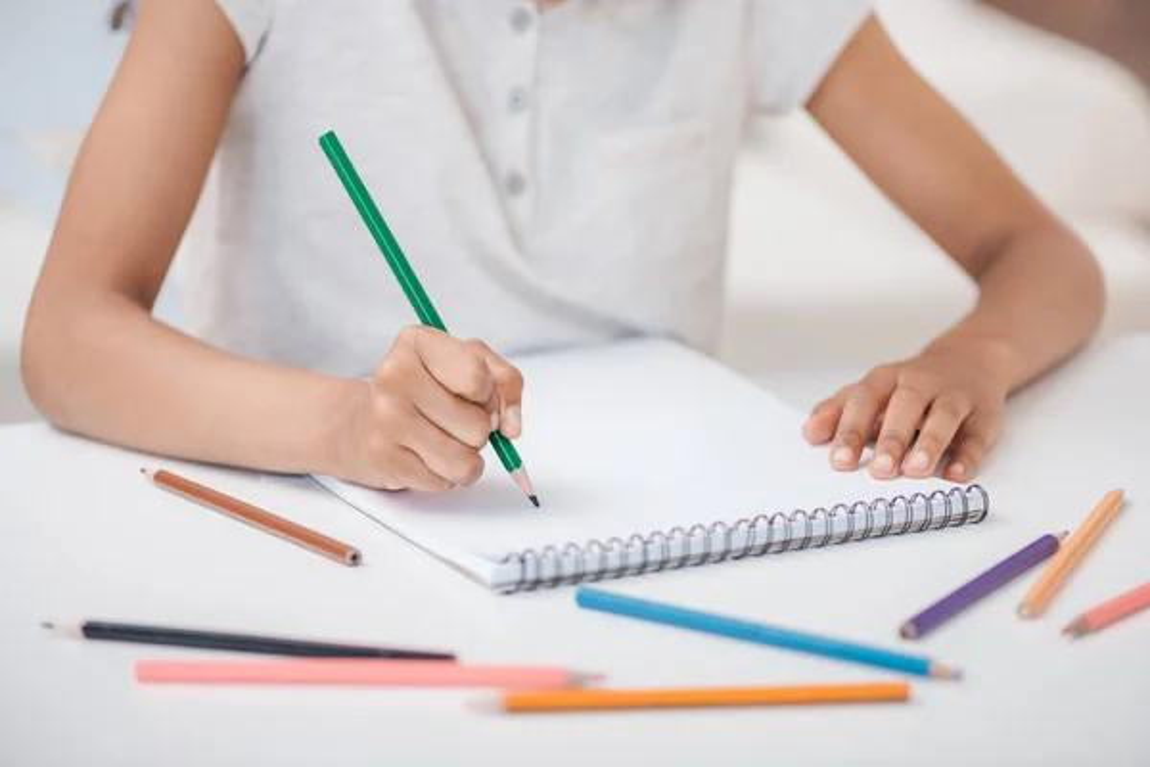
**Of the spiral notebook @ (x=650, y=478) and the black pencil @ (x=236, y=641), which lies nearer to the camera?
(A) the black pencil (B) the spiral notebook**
A

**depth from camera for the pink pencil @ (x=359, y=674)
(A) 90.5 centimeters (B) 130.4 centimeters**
A

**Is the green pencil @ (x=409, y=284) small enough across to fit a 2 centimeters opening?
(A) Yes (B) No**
A

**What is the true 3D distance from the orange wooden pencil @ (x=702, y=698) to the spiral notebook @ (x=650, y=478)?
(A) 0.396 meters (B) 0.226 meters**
B

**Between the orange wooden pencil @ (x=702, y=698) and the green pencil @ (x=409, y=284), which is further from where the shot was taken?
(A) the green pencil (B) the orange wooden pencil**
A

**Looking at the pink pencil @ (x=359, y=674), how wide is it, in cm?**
0.7 centimeters

